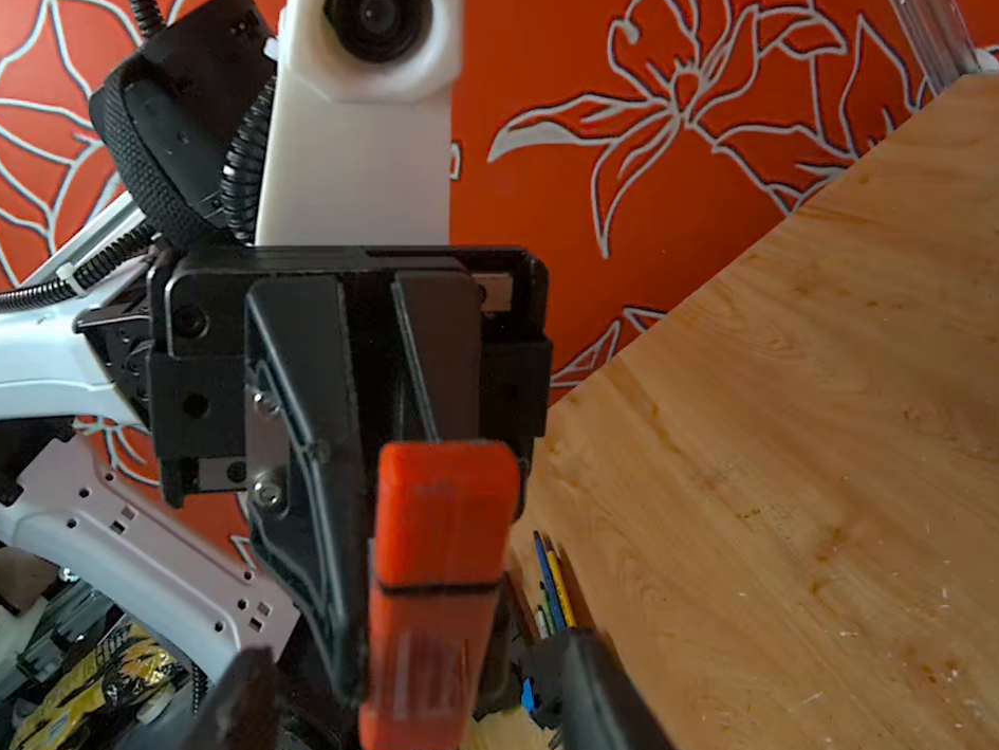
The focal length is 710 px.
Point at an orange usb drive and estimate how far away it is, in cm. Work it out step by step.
Position in the image: (447, 483)
Endpoints: (370, 594), (494, 604)
Apparent size = sqrt((494 - 370)**2 + (604 - 594)**2) = 124 px
Real size ~ 2.2 cm
Depth = focal length * real size / apparent size = 710 * 2.2 / 124 = 12.6 cm
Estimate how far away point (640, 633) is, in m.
0.484
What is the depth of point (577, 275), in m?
0.792
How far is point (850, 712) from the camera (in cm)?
36.7
